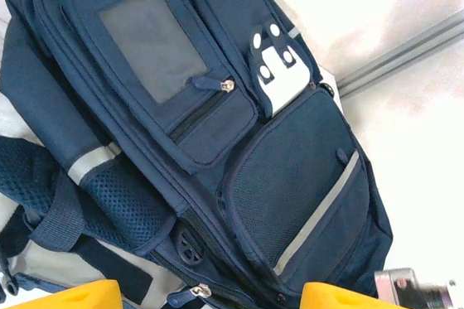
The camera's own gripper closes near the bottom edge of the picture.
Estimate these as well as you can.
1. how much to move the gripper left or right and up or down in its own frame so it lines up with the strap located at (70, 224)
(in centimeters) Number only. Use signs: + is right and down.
-9.0, 4.2
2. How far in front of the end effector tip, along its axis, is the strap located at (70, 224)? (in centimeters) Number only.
9.9
